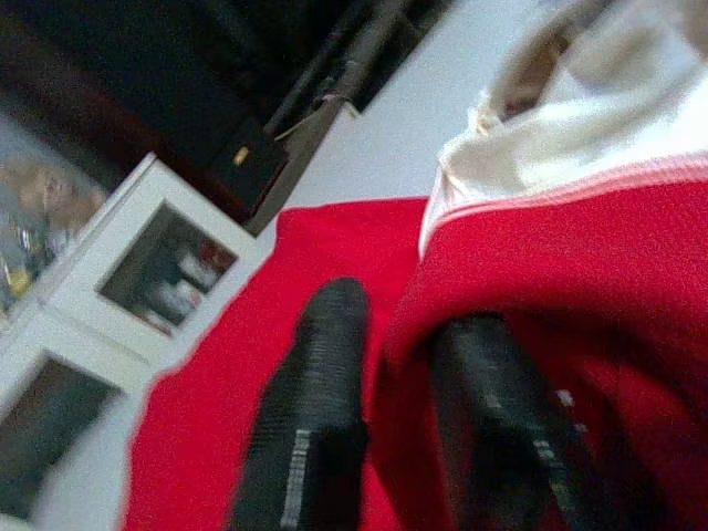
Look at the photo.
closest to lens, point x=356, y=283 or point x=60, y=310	point x=356, y=283
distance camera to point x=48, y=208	106.7 centimetres
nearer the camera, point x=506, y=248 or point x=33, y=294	point x=506, y=248
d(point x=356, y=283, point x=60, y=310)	91.8 centimetres
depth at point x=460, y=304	7.3 centimetres
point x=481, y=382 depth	6.2 centimetres
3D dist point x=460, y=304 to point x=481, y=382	1.5 centimetres
